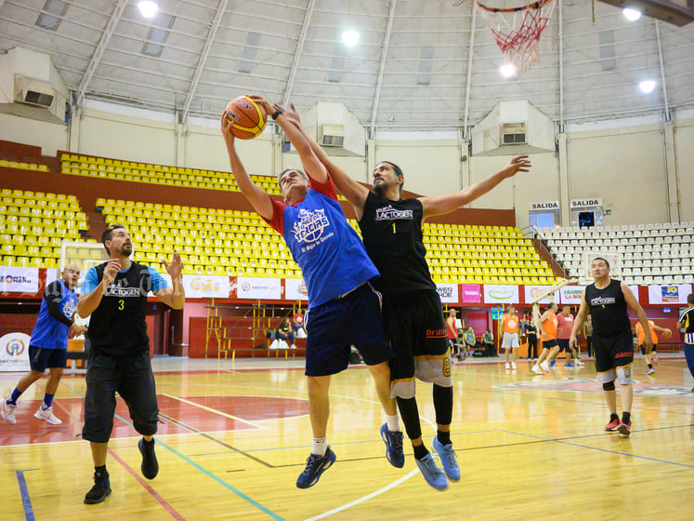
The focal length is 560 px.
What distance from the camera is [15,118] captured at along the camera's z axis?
2270 cm

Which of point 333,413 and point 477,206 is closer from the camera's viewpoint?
point 333,413

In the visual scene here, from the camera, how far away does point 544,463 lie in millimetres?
4617

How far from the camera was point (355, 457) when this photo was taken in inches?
195

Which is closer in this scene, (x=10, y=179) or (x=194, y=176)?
(x=10, y=179)

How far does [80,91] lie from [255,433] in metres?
22.7

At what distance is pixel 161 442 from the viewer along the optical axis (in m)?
5.53

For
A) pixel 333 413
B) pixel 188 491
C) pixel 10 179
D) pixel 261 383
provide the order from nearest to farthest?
pixel 188 491 < pixel 333 413 < pixel 261 383 < pixel 10 179

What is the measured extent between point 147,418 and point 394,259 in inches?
85.4

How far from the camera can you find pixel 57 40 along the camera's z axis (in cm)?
2227

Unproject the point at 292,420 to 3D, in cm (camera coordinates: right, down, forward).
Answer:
(-69, 201, 702)

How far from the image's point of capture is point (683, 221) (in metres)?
27.0

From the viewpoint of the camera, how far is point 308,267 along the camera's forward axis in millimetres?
3695

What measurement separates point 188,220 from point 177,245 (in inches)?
75.6

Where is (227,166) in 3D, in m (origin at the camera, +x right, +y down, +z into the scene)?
(-5.86, -4.56, 27.16)

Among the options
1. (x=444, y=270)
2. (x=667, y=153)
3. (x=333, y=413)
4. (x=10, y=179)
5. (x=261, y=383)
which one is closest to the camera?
(x=333, y=413)

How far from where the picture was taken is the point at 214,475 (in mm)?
4251

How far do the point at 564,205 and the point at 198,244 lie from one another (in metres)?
18.9

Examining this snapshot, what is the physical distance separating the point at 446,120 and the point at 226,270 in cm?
1531

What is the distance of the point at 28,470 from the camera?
14.5 ft

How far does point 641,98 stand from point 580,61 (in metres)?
4.00

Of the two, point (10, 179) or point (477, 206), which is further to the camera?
point (477, 206)

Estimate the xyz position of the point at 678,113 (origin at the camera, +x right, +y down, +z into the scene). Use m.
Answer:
(16.40, -7.23, 27.53)
